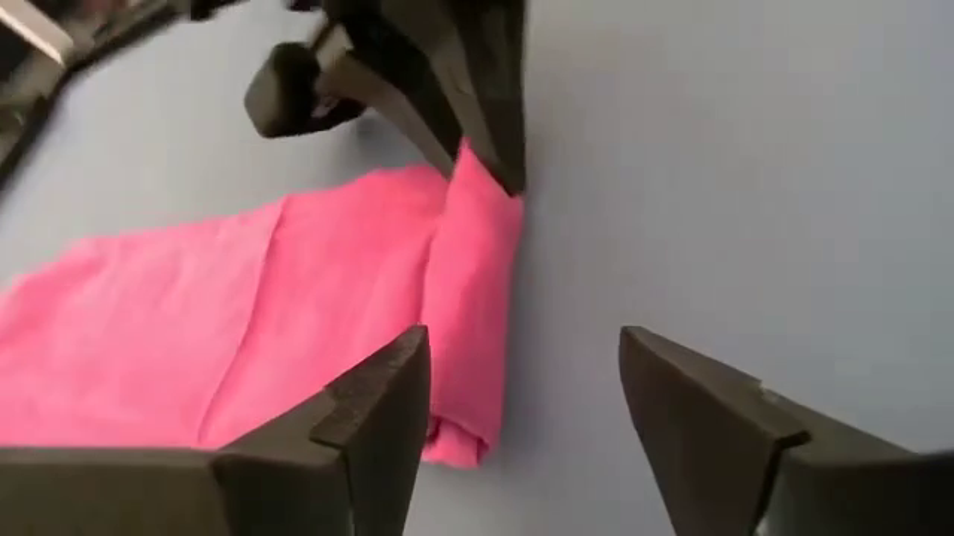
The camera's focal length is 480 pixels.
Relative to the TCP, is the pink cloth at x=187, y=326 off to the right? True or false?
False.

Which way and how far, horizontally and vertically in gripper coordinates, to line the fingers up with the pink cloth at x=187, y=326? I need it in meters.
Left by 0.156 meters / down by 0.051 meters.

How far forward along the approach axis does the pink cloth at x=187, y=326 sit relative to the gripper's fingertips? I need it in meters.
0.117 meters.

